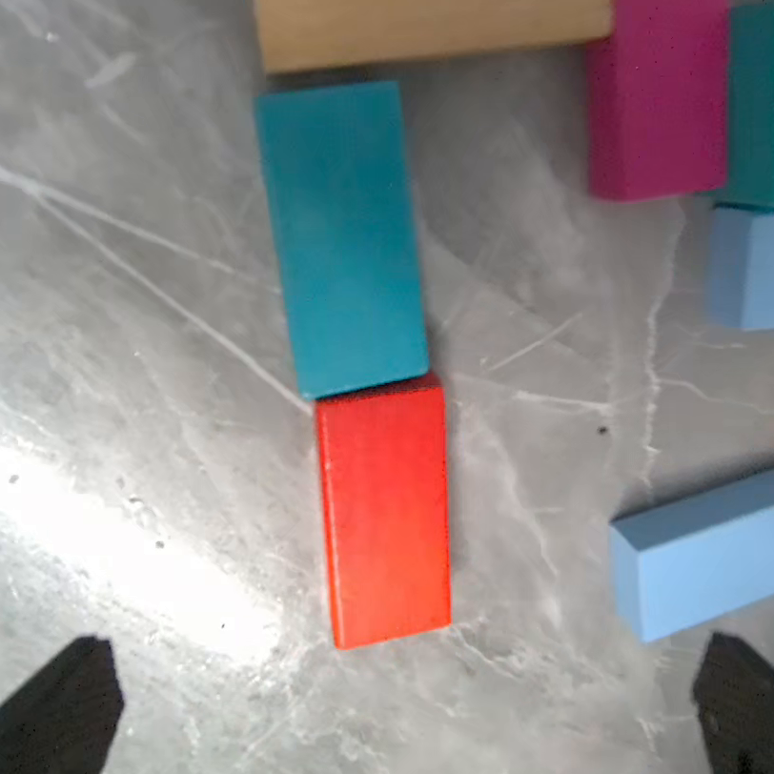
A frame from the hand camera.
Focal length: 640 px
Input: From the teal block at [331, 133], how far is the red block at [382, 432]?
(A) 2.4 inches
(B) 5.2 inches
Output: (A)
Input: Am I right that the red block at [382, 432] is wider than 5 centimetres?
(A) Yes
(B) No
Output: (B)
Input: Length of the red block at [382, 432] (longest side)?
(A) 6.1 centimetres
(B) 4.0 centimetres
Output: (A)
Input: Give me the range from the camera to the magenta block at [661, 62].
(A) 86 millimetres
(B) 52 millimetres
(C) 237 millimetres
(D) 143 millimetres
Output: (D)
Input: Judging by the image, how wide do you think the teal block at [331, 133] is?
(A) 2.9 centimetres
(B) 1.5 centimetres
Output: (A)
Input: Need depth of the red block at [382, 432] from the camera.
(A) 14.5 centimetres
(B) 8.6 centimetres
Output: (A)
